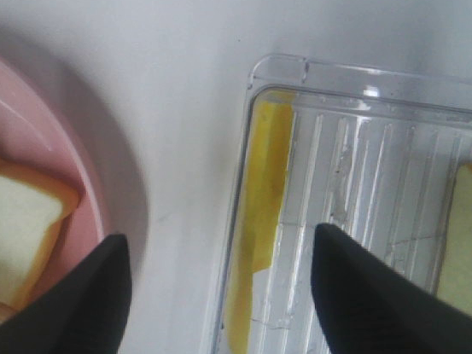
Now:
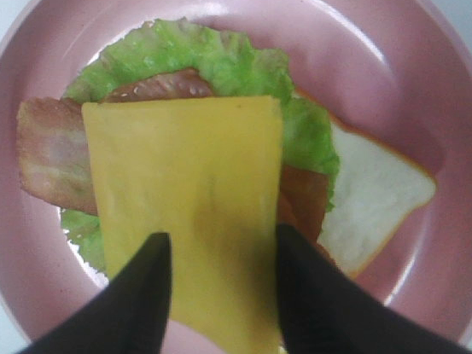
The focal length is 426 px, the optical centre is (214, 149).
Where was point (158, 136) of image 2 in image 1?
out of view
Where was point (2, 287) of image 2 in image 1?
out of view
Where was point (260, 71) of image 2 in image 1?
out of view
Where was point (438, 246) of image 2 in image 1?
[93, 251]
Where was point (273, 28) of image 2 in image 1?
out of view
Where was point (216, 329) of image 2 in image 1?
out of view
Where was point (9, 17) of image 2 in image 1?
out of view
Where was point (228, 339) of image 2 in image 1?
out of view
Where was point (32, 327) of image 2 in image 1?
out of view
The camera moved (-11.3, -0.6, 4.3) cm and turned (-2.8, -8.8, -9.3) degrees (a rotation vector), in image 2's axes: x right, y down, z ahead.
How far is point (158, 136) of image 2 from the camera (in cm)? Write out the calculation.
Match in image 1: out of view, so can't triangulate
Estimated depth ≈ 13.0 cm
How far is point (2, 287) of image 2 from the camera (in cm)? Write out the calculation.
Match in image 1: out of view, so can't triangulate
Estimated depth ≈ 18.5 cm
